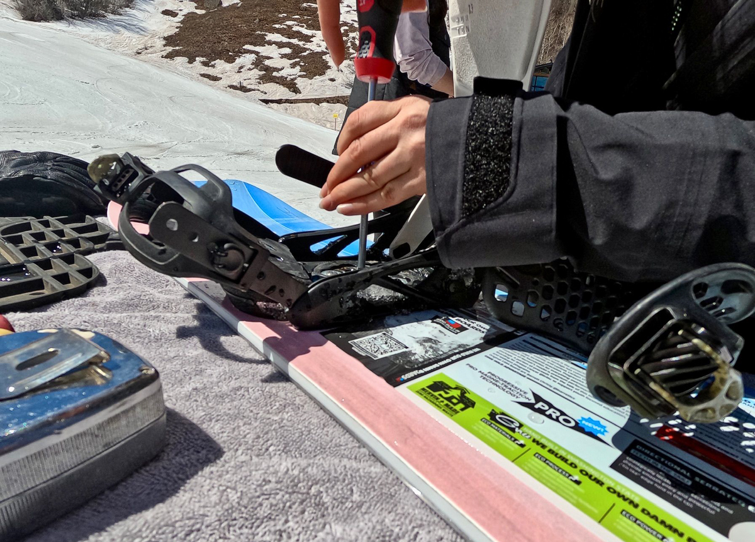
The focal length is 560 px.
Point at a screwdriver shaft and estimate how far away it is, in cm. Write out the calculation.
Position in the image: (365, 216)
Edges: (361, 268), (373, 78)
Size in pixels = √((373 − 361)² + (268 − 78)²) = 190 px
Actual size ≈ 13.0 cm
Distance from the camera = focal length × actual size ÷ size in pixels = 560 × 13.0 ÷ 190 = 38.3 cm
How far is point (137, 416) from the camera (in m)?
0.240
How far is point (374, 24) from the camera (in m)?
0.355
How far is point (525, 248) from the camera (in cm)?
27.8
